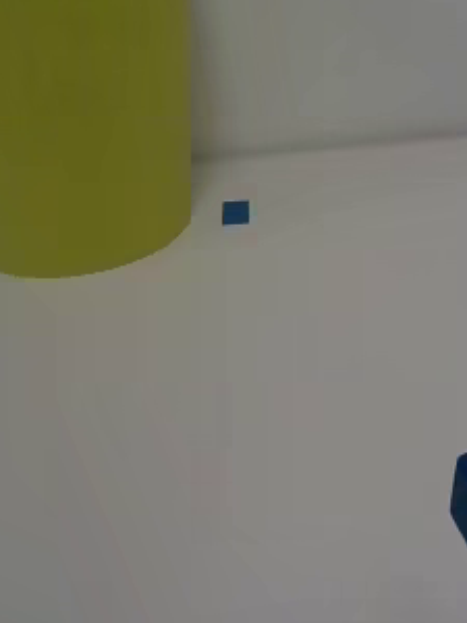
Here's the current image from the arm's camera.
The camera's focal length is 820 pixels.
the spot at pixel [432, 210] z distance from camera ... 21 inches.
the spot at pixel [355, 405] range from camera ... 15 inches.
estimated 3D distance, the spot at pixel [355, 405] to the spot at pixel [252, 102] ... 13 inches.
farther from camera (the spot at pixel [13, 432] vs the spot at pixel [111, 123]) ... The spot at pixel [111, 123].
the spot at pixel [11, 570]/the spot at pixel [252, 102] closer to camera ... The spot at pixel [11, 570].
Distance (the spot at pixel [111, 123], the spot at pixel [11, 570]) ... 10 inches.
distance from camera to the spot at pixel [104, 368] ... 16 inches.
